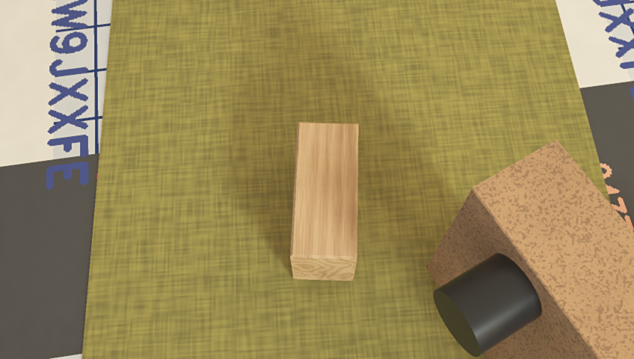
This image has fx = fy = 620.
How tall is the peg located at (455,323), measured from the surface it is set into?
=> 0.024 m
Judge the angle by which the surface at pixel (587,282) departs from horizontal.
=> 0°
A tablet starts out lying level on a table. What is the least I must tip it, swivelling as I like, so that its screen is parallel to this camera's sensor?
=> 24°
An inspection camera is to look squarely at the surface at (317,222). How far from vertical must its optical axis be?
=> 0°
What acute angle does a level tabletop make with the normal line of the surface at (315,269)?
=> 0°
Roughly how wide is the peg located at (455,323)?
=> 0.025 m
